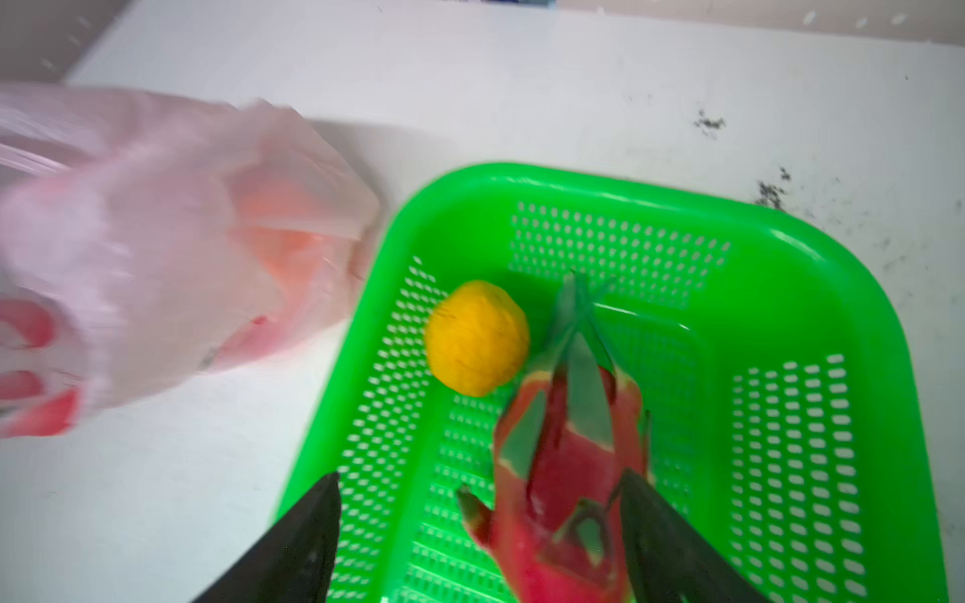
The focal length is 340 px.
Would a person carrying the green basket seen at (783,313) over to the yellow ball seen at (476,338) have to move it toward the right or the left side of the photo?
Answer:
left
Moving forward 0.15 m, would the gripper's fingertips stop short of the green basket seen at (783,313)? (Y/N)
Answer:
N
